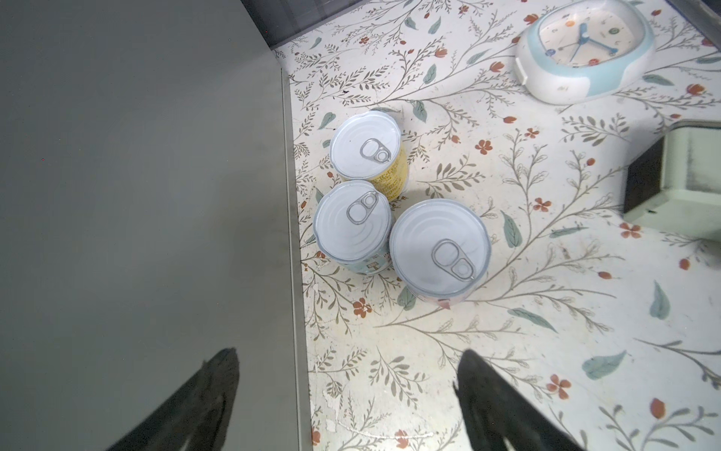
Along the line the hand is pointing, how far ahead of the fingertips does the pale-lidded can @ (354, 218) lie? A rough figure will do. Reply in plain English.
The remaining forward travel before the fingers are even with the pale-lidded can @ (354, 218) is 6 inches.
